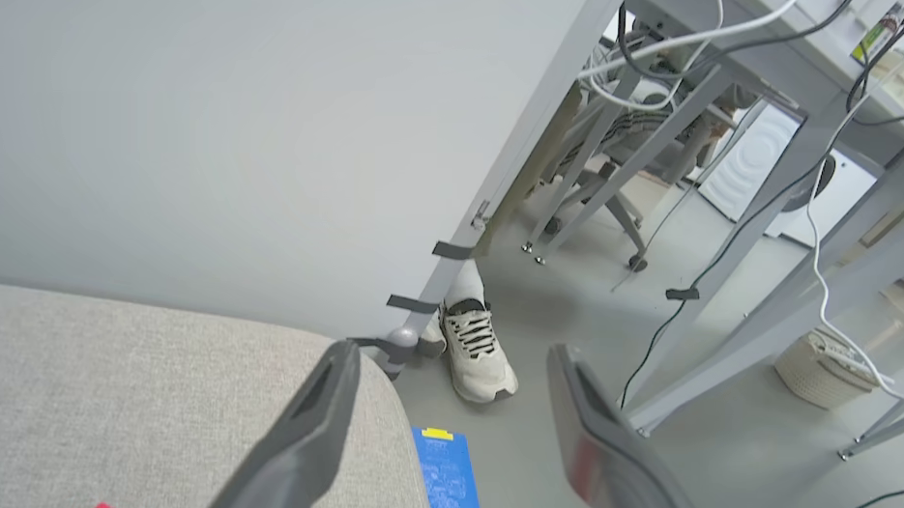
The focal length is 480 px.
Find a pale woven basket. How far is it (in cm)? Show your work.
Position in the image: (817, 376)
Edge pixels: (798, 396), (851, 351)
Span in the image = √((851 − 798)² + (396 − 351)²) = 70 px
Actual span ≈ 25.3 cm
Depth = focal length × actual span ÷ span in the image = 480 × 25.3 ÷ 70 = 173.5 cm
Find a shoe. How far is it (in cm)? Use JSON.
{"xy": [481, 374], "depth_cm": 100.4}
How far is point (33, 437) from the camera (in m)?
0.253
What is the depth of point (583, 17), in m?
0.396
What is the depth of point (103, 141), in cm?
40.6
